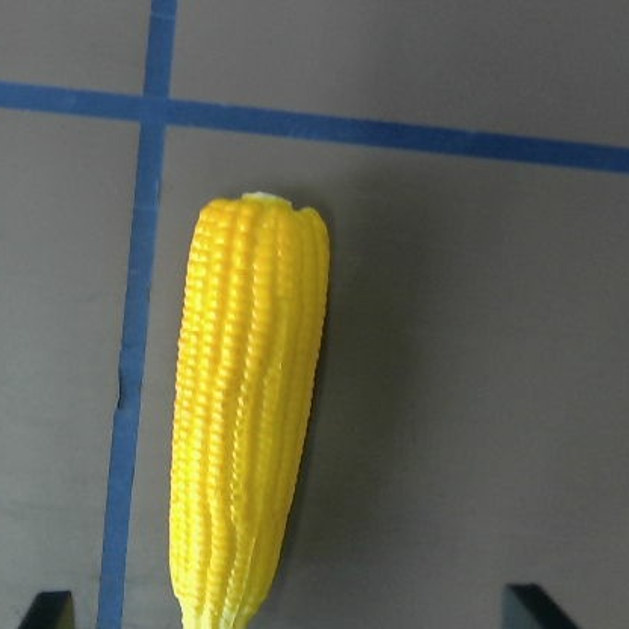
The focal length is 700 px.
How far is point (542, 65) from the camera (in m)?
0.27
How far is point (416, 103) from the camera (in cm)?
26.9
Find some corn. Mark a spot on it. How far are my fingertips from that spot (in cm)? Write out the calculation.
Where the fingertips would meet: at (281, 604), depth ≈ 16.0 cm
Corn: at (247, 427), depth ≈ 24.5 cm
Forward = object depth − fingertip depth = 24.5 − 16.0 = 8.5 cm
Right of the fingertips ≈ -0.6 cm
Down from the fingertips ≈ -3.1 cm
Total distance = √(forward² + right² + down²) = √(8.5² + (-0.6)² + (-3.1)²) = 9.1 cm
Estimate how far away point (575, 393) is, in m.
0.28
